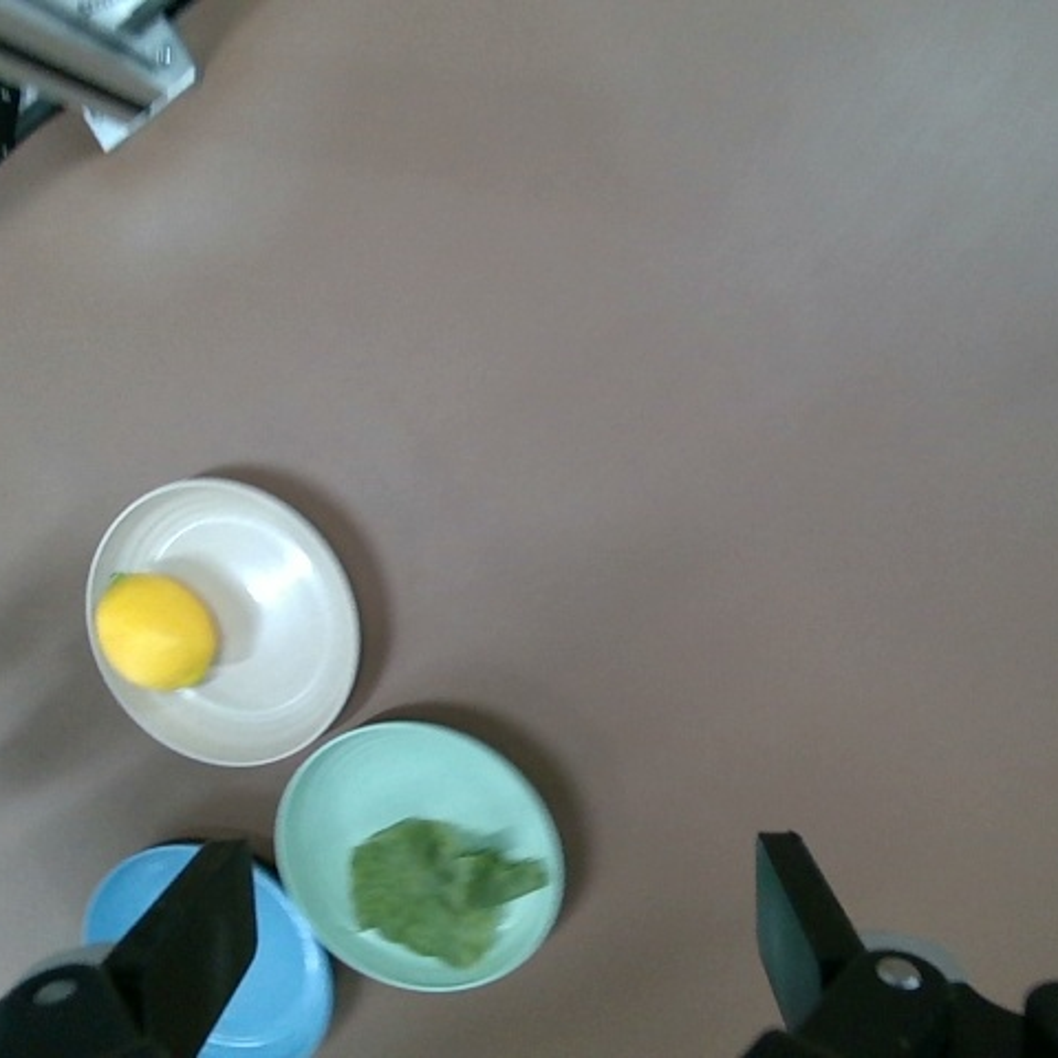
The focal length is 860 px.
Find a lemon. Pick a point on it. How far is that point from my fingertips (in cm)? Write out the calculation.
Where the fingertips would meet: at (507, 842), depth ≈ 16.4 cm
Lemon: at (157, 638), depth ≈ 54.4 cm
Ahead = object depth − fingertip depth = 54.4 − 16.4 = 38.0 cm
Right of the fingertips ≈ -24.9 cm
Down from the fingertips ≈ 0.8 cm
Straight-line distance = √(ahead² + right² + down²) = √(38.0² + (-24.9)² + 0.8²) = 45.4 cm
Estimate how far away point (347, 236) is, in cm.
52.4
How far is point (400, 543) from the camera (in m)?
0.559
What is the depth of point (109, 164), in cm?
54.2
